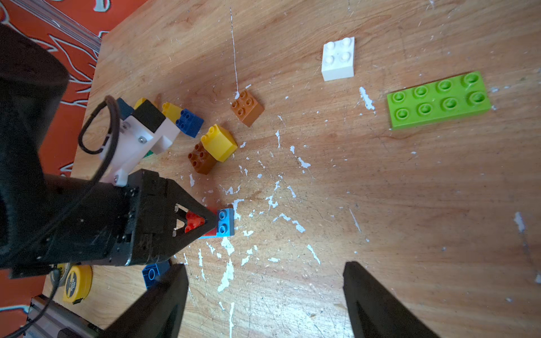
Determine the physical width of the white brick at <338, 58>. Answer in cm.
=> 3.2 cm
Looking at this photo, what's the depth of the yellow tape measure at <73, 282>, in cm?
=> The depth is 35.9 cm.
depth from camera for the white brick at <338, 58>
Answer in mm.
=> 202 mm.
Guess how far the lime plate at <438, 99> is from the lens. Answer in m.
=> It's 0.161 m away.
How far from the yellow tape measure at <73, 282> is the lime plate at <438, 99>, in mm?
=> About 607 mm apart.
